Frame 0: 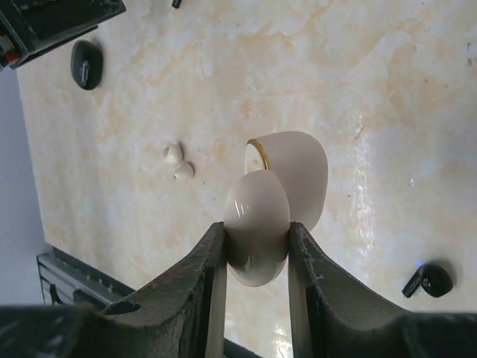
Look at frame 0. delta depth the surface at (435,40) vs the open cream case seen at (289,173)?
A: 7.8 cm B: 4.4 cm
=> B
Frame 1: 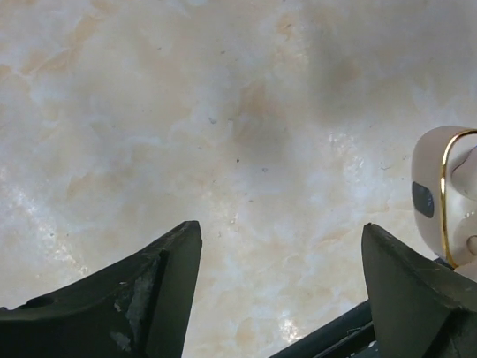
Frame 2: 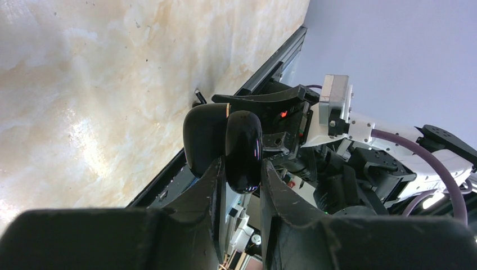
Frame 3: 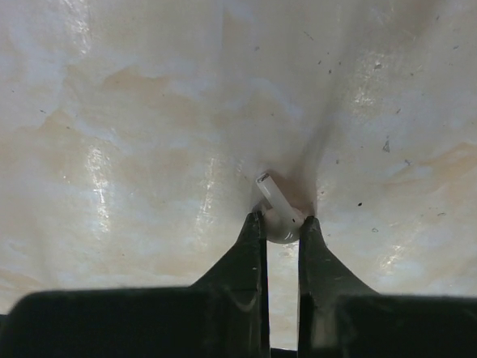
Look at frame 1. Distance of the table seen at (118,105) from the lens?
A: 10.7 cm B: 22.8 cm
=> B
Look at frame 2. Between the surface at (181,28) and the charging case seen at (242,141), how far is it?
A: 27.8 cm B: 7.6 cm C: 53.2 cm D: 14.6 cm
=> D
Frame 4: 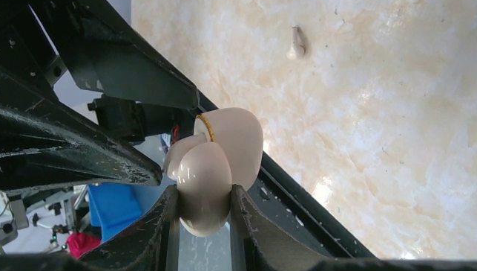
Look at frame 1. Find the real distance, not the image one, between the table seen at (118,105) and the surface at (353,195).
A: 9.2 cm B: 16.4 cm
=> B
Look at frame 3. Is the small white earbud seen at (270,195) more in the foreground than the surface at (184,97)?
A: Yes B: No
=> B
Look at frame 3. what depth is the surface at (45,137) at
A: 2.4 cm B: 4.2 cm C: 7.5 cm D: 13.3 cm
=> D
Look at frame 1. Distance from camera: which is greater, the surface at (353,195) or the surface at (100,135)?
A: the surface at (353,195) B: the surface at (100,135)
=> A
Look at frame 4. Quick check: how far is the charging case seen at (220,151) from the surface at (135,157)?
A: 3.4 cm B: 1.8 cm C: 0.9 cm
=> A
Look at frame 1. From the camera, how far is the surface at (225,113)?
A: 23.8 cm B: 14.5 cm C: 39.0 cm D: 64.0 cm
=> A
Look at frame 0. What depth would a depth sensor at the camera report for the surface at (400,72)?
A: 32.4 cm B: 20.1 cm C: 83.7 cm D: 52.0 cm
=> B
